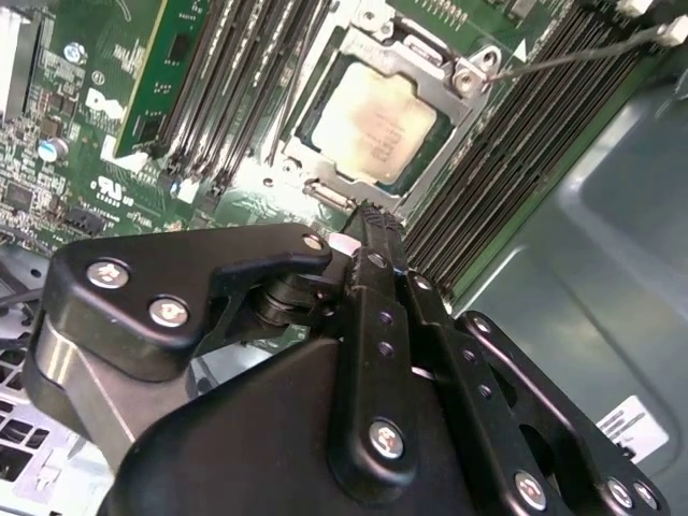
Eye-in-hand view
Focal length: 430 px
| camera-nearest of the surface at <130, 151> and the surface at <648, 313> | The surface at <648, 313> |
